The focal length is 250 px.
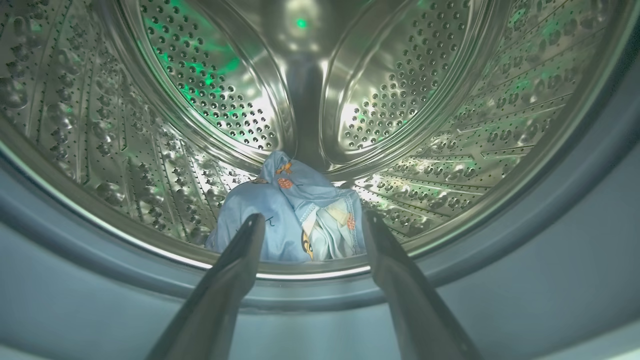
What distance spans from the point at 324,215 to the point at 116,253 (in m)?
0.16

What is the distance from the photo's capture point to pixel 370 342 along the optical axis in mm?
141

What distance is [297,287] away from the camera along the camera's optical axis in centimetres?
18.1

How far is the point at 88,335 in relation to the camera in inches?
4.53

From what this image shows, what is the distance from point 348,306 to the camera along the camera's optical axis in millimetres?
165

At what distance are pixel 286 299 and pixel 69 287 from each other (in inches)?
4.88

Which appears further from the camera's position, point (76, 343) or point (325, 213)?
point (325, 213)

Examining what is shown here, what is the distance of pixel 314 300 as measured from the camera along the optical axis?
17.3 cm

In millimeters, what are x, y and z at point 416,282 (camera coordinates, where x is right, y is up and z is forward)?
(29, -31, 72)

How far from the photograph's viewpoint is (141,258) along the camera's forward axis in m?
0.15

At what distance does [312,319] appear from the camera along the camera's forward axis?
163mm

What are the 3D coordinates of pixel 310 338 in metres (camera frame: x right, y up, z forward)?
(-0.005, -0.101, 0.152)

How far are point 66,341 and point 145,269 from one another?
50 mm

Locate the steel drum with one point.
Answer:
(400, 100)

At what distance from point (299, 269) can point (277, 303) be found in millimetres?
29

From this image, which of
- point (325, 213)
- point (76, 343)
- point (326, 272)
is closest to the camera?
point (76, 343)

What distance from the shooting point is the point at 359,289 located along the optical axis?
0.17 m
